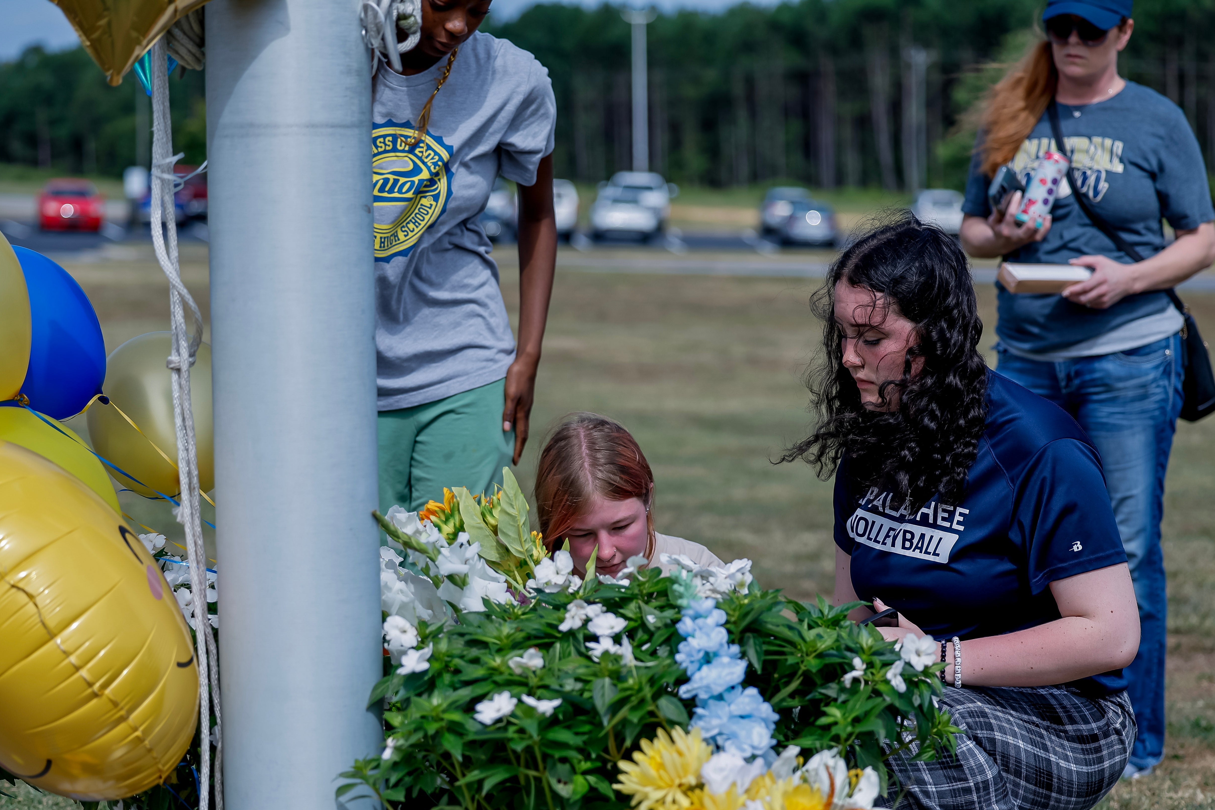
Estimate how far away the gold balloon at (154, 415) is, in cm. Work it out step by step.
Endpoints: (150, 332), (150, 497)
True size ~ 23.5 cm
Apparent size = 497 - 332 = 165 px
Focal length ~ 3580 px
Distance from the camera = focal length * true size / apparent size = 3580 * 23.5 / 165 = 509.9 cm
